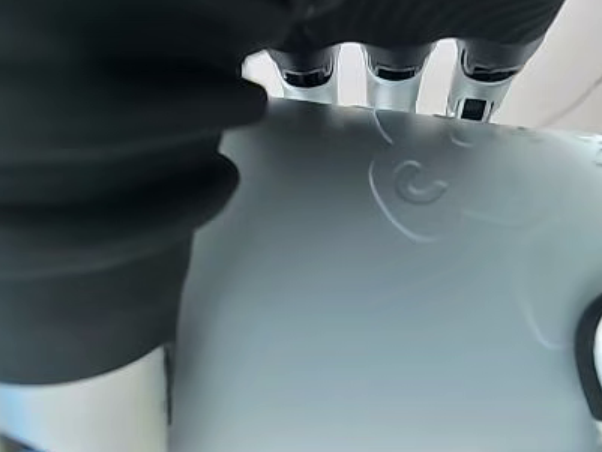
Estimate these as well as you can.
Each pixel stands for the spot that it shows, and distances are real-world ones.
Prompt: Distance between the spot at pixel (562, 353) and the spot at pixel (263, 167) please
Response: approx. 6.9 cm

Prompt: What's the z-distance of the spot at pixel (314, 38) from the camera?
Response: approx. 7.7 cm

Prompt: What's the distance to the spot at pixel (245, 197) from the camera position?
Response: approx. 8.6 cm

Prompt: Please report the distance between the lens and the spot at pixel (415, 120).
Response: approx. 9.9 cm

Prompt: What's the camera's distance to the spot at pixel (258, 326)?
Response: approx. 8.1 cm

Prompt: Find the depth of the spot at pixel (518, 415).
Response: approx. 8.8 cm

